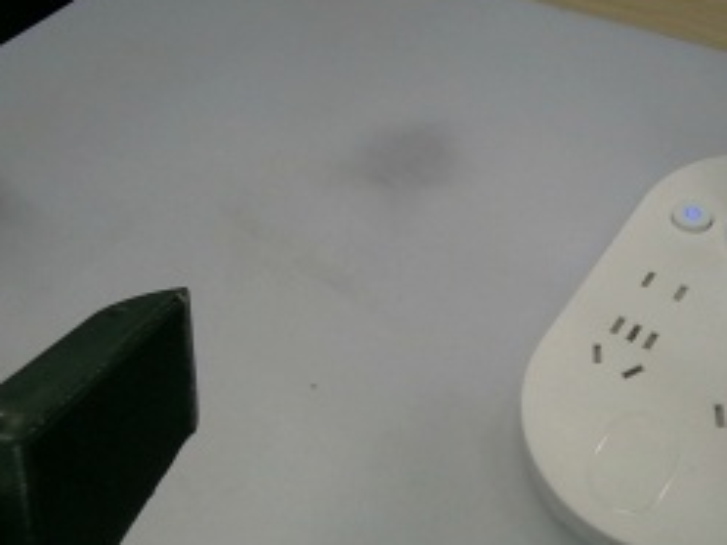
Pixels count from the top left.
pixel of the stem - not in the image
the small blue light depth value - 9.7 inches
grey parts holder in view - N
